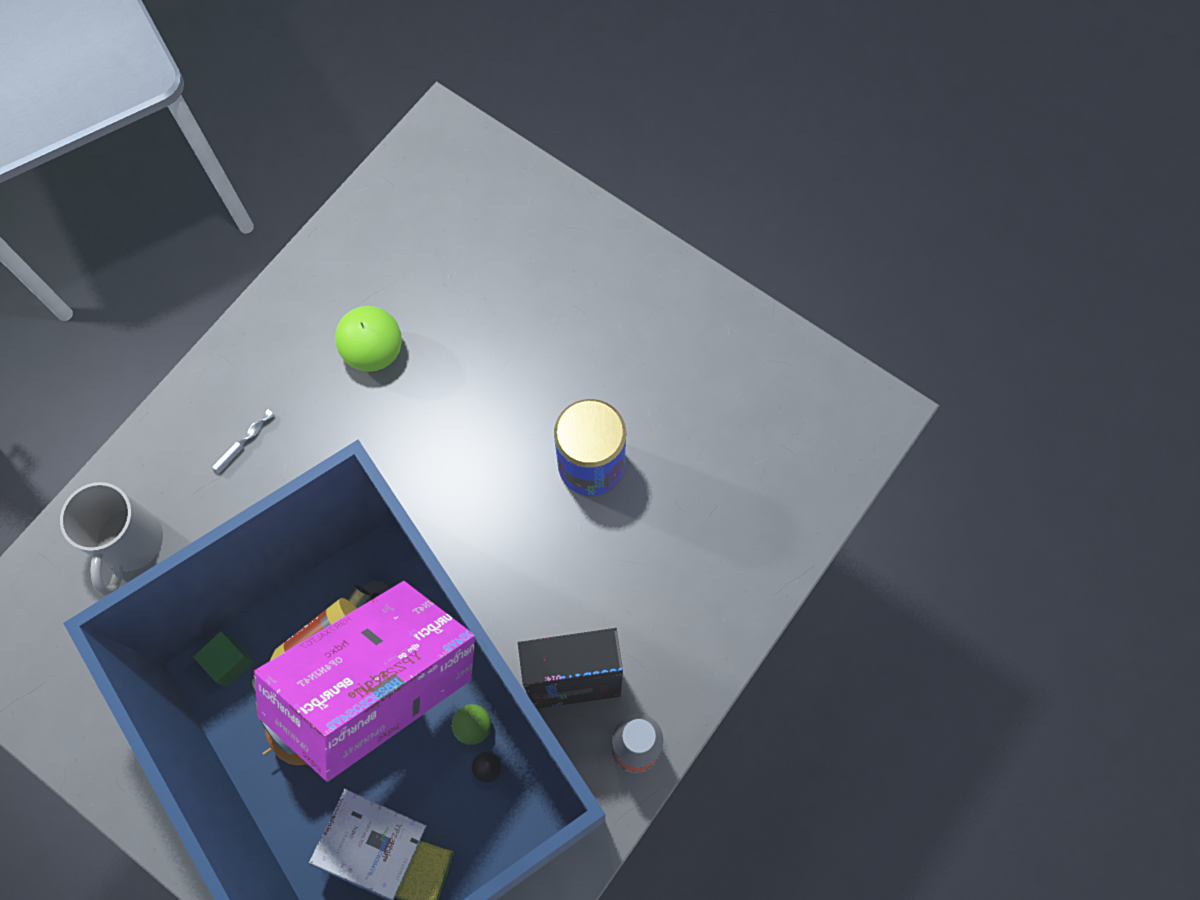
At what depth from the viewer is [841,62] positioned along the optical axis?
8.121ft

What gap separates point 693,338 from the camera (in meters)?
1.372

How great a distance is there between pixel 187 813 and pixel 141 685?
0.159 m

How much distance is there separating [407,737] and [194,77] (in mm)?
1755

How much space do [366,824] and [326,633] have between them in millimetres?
236

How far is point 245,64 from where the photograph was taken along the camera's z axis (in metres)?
2.480

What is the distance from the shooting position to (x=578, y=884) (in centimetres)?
118.4

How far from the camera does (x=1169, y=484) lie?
7.154ft

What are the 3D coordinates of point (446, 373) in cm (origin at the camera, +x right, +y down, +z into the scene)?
(-17.4, -8.7, 135.9)

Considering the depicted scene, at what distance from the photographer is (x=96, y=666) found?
40.77 inches

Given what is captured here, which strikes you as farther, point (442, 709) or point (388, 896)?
point (442, 709)

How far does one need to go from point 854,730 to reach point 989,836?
0.895ft

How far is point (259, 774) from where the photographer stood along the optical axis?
1.216 metres

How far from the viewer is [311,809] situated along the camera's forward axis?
3.953 feet

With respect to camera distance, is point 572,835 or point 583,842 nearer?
point 572,835

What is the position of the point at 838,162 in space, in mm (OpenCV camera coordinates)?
(477, -575, 2399)

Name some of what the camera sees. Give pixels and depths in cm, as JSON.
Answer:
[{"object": "ball", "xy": [471, 724], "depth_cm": 119.2}]
